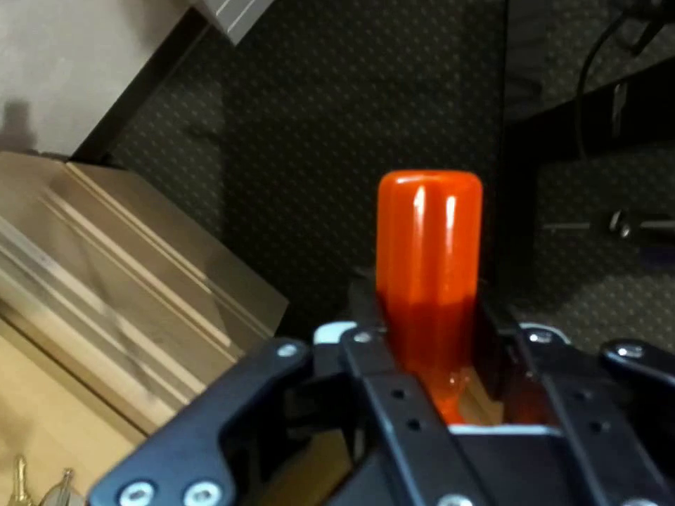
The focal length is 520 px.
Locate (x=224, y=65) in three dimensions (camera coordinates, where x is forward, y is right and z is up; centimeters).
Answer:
(103.2, -22.6, 37.7)

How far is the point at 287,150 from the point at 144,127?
0.29 metres

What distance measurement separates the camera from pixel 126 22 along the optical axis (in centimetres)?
82.3

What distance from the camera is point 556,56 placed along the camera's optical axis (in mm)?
1016

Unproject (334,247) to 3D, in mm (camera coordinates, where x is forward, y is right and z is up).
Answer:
(1048, -7, 12)

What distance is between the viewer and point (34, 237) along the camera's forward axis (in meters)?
0.46

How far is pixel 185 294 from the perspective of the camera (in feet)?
2.08

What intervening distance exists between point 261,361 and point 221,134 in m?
0.98

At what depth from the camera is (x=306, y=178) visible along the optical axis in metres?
1.04

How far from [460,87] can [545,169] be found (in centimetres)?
23.3

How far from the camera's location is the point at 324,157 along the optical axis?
1.04m

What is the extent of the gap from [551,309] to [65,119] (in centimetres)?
97.7

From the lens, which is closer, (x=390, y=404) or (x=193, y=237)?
(x=390, y=404)

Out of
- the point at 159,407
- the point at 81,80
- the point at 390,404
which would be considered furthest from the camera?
the point at 81,80

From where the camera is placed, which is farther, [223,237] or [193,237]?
[223,237]

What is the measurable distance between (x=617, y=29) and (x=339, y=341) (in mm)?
1132

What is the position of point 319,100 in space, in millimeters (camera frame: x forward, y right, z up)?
(1034, -36, 306)

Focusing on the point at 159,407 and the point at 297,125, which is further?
the point at 297,125

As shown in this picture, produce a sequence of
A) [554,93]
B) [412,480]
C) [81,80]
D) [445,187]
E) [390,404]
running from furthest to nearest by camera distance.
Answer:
[554,93] → [81,80] → [445,187] → [390,404] → [412,480]

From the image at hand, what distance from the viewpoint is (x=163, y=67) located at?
100.3cm

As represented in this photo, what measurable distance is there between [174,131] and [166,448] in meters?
1.04

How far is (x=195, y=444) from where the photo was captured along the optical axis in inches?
3.51

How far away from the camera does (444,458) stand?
7.8cm
